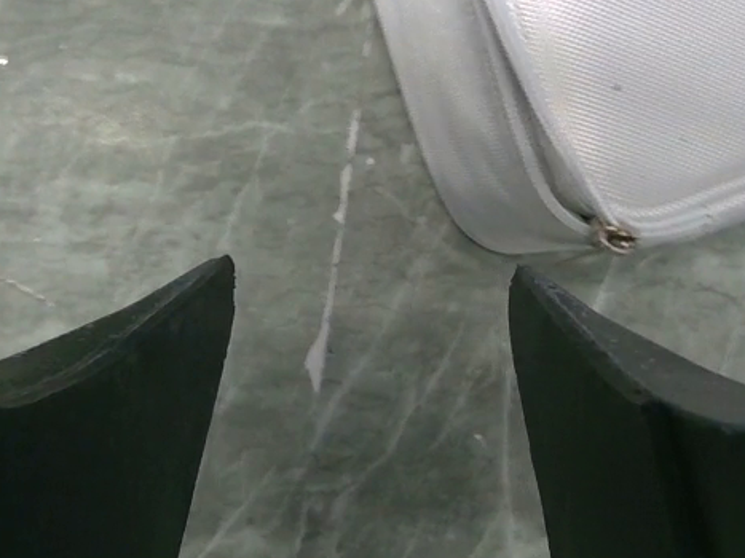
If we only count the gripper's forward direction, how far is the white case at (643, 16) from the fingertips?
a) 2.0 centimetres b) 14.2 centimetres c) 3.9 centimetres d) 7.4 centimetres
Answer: d) 7.4 centimetres
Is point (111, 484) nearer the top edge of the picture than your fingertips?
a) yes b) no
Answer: b) no
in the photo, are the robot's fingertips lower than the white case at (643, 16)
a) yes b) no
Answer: a) yes
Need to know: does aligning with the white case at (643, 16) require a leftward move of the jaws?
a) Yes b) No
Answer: b) No
